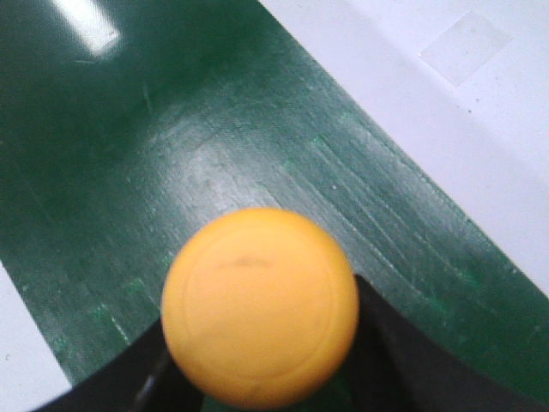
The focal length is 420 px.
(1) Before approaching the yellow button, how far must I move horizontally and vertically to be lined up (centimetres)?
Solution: Go 0.5 cm left and 2.7 cm up.
